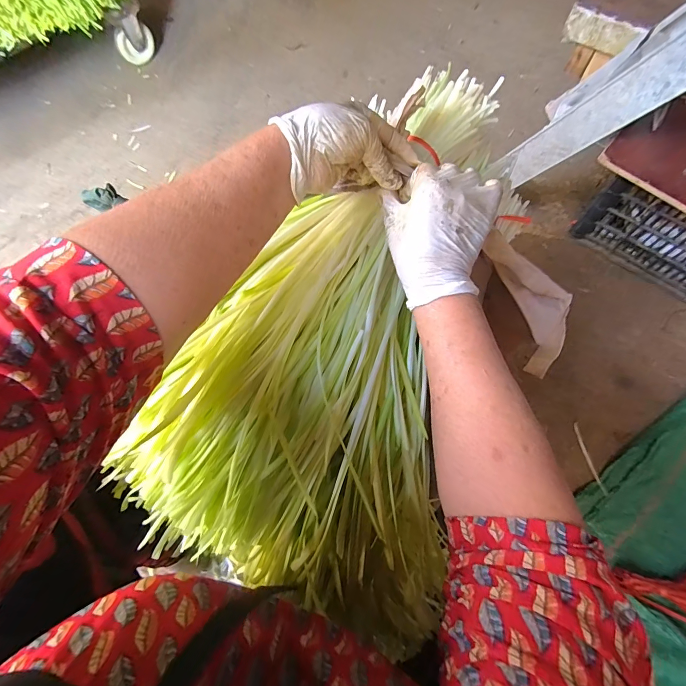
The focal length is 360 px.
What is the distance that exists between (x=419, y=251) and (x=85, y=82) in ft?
4.71

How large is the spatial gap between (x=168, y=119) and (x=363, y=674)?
142.6 centimetres

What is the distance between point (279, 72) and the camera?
1212 mm

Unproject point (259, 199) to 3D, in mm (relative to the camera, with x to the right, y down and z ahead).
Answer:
(-59, -102, 254)

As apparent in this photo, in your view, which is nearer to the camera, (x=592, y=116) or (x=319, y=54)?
(x=592, y=116)

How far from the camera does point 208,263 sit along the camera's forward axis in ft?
0.73

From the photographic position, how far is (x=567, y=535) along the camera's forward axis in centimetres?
21.6

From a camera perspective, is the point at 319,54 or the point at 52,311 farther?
the point at 319,54

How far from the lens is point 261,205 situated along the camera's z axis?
0.840 feet

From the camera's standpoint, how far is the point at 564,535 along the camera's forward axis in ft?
0.71

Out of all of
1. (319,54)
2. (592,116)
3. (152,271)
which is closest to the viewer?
(152,271)

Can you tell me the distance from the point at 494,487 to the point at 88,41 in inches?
60.87

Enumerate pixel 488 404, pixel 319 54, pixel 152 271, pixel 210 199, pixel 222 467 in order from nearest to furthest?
pixel 152 271 → pixel 210 199 → pixel 488 404 → pixel 222 467 → pixel 319 54

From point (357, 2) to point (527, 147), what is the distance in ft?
3.52

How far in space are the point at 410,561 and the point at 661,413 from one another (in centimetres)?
74.6

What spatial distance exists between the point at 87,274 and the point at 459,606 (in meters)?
0.28

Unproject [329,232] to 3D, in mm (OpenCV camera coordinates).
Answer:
(-13, -107, 345)

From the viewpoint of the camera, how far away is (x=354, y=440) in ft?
1.02

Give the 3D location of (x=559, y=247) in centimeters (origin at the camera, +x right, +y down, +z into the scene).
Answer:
(54.9, -24.2, 90.7)

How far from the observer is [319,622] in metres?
0.25

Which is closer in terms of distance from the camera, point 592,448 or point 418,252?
point 418,252

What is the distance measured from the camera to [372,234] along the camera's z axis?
349 millimetres

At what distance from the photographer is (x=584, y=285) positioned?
0.85 meters
